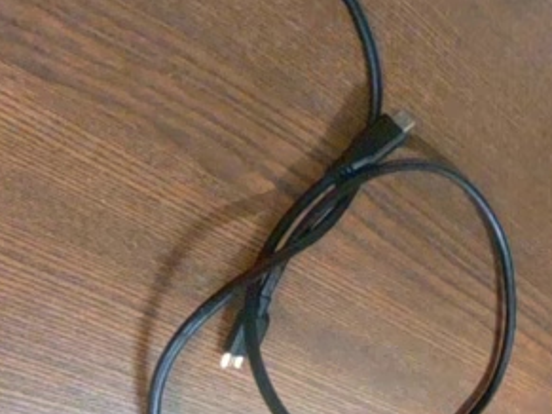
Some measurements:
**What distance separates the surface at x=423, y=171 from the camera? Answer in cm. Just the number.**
31.1

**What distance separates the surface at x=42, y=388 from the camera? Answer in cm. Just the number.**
23.8

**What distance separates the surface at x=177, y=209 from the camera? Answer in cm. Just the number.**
25.5

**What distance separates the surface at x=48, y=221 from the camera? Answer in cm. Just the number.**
23.3

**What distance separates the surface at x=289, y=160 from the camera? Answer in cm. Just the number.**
27.6

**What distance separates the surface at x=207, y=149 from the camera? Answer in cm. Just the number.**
25.8

